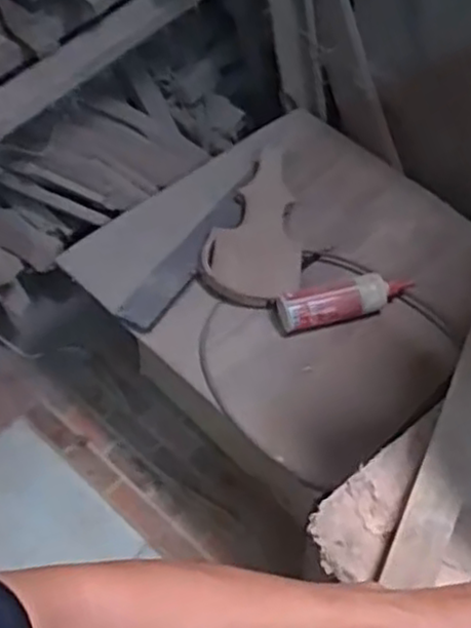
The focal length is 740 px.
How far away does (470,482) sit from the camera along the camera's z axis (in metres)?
0.695

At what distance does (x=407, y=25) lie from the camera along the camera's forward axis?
1.326 meters

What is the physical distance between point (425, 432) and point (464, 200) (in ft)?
2.672

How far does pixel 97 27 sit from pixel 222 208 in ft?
1.261

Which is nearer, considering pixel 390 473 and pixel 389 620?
pixel 389 620

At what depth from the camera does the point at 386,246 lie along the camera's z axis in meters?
1.351

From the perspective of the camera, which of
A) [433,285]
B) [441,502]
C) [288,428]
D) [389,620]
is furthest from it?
[433,285]

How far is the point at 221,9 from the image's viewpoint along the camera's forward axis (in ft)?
5.009

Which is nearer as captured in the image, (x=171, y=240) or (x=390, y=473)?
(x=390, y=473)

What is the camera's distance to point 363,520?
28.35 inches

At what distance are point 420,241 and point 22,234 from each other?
76.4 cm

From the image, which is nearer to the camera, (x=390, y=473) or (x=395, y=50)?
(x=390, y=473)

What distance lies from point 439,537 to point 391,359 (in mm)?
529

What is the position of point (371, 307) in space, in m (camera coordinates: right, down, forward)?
(0.234, -0.011, 1.234)

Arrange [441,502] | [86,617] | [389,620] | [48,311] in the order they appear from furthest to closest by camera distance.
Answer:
[48,311]
[441,502]
[389,620]
[86,617]

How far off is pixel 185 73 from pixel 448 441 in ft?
3.883

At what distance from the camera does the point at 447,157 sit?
137.6 centimetres

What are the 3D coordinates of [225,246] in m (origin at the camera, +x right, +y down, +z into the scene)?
(-0.014, -0.117, 1.290)

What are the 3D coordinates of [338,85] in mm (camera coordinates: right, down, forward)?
(209, -462, 1467)

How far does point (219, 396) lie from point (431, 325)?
367mm

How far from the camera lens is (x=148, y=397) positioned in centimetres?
152.9

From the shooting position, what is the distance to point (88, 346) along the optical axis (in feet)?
5.114

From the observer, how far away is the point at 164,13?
136.1cm
